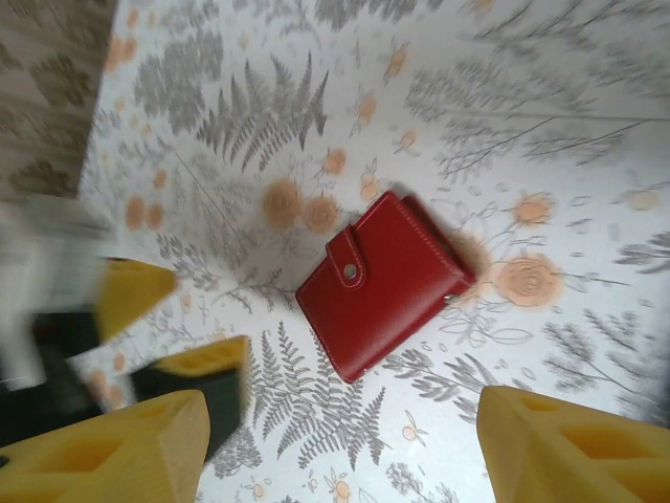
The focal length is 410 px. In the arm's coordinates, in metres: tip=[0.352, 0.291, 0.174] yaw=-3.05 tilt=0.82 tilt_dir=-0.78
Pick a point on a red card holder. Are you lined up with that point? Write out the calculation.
Red card holder: pixel (389, 271)
Going straight down, the gripper lands at: (506, 350)
Offset right in the image ≈ -0.060 m
Offset up in the image ≈ 0.047 m
Image right, in the arm's axes = (cos(yaw), sin(yaw)) = (cos(-3.05), sin(-3.05)) = (-0.996, -0.091)
Image up, in the arm's axes = (-sin(yaw), cos(yaw)) = (0.091, -0.996)
Move = offset right · image right + offset up · image up = -0.060 · (-0.996, -0.091) + 0.047 · (0.091, -0.996) = (0.064, -0.041) m
New position = tip + move = (0.352, 0.291) + (0.064, -0.041) = (0.416, 0.250) m
Distance to move = √(0.064² + (-0.041)²) = 0.076 m
Lined up (within 0.02 m)? 0.076 ≥ 0.02, so no
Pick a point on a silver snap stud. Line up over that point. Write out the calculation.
Silver snap stud: pixel (350, 269)
Going straight down, the gripper lands at: (506, 350)
Offset right in the image ≈ -0.088 m
Offset up in the image ≈ 0.050 m
Image right, in the arm's axes = (cos(yaw), sin(yaw)) = (cos(-3.05), sin(-3.05)) = (-0.996, -0.091)
Image up, in the arm's axes = (-sin(yaw), cos(yaw)) = (0.091, -0.996)
Move = offset right · image right + offset up · image up = -0.088 · (-0.996, -0.091) + 0.050 · (0.091, -0.996) = (0.092, -0.042) m
New position = tip + move = (0.352, 0.291) + (0.092, -0.042) = (0.444, 0.249) m
Distance to move = √(0.092² + (-0.042)²) = 0.101 m
Lined up to begin with (within 0.02 m)? 0.101 ≥ 0.02, so no
